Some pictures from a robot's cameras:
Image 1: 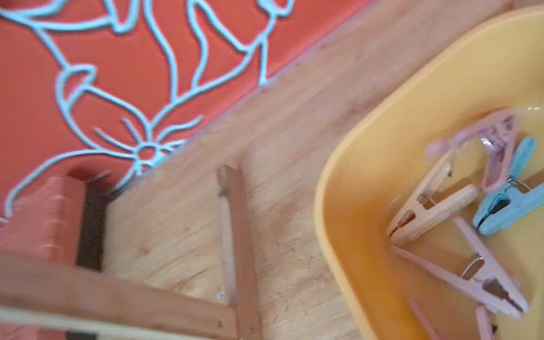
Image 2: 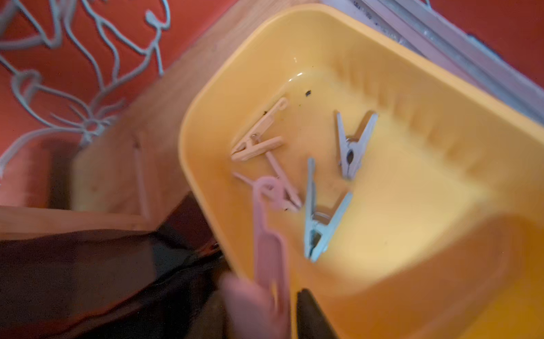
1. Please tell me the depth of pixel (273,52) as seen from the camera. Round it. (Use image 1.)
41 centimetres.
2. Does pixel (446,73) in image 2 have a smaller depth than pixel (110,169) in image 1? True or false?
True.
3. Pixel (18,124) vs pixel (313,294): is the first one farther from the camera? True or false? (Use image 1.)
True.
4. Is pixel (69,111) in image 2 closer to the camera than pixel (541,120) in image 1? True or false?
False.
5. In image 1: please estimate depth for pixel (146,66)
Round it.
40 centimetres.
